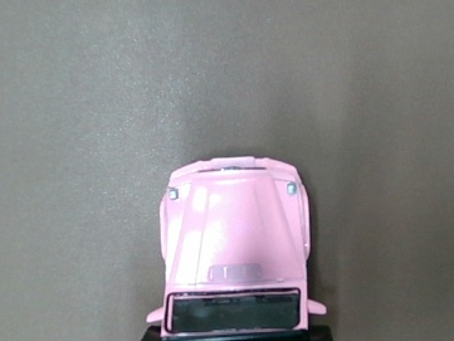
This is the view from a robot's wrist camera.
Give your best guess for how wide the pink jeep toy is.
Options: 17 mm | 47 mm | 34 mm | 24 mm
47 mm
From this vantage point, how far off is the pink jeep toy?
Options: 219 mm | 156 mm
156 mm
